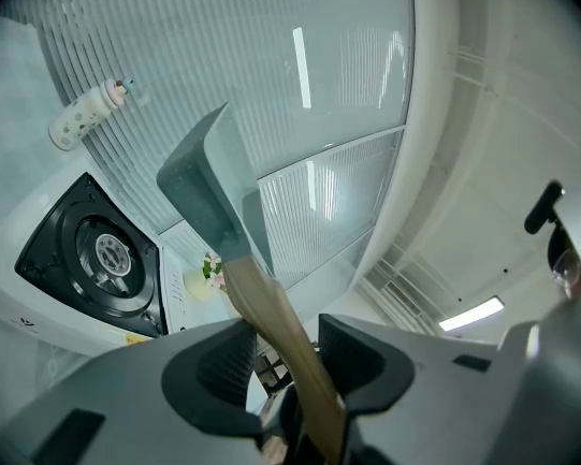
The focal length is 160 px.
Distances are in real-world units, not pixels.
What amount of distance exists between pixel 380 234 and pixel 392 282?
1.541 metres

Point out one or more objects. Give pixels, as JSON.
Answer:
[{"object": "stove burner", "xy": [109, 252]}]

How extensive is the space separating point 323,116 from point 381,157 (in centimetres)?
71.3

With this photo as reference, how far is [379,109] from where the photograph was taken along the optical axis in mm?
726

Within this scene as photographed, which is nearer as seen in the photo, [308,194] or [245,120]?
[245,120]

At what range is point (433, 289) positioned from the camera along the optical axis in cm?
247.1

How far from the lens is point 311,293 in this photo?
6.754 feet

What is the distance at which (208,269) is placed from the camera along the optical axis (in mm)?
551

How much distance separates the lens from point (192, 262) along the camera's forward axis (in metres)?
0.686

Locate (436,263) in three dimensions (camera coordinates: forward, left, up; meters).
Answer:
(2.262, -2.563, -0.532)

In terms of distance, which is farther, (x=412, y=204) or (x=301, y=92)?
(x=412, y=204)

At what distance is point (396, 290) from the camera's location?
2.885 meters

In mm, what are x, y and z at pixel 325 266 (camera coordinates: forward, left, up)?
(1702, -382, -370)

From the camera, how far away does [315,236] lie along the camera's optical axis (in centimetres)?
117.5

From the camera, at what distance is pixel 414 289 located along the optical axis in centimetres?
280.3

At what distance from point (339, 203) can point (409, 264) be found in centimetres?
282.1

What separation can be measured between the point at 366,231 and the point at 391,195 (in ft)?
1.583

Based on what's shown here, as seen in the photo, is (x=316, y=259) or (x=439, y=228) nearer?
(x=316, y=259)
